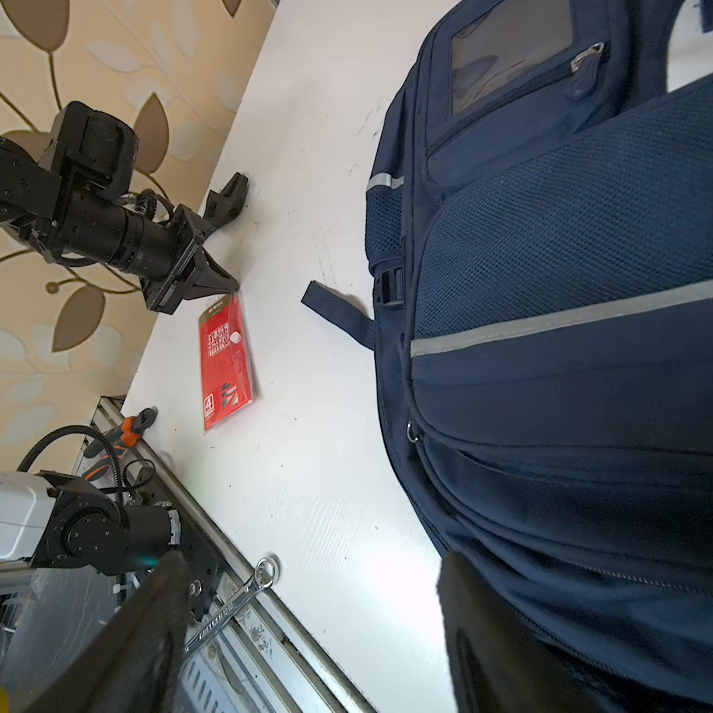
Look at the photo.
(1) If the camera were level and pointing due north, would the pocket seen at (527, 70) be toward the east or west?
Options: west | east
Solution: east
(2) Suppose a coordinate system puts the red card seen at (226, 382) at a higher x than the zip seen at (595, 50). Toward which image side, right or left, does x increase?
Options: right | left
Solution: left
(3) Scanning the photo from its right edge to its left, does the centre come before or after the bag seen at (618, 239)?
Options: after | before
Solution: after
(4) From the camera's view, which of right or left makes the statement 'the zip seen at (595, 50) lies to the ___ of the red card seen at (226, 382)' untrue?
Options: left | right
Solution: left
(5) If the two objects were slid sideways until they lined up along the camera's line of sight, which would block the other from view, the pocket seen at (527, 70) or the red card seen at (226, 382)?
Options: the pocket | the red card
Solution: the pocket
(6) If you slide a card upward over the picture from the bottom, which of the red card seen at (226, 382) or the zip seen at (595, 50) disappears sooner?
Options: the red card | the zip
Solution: the red card
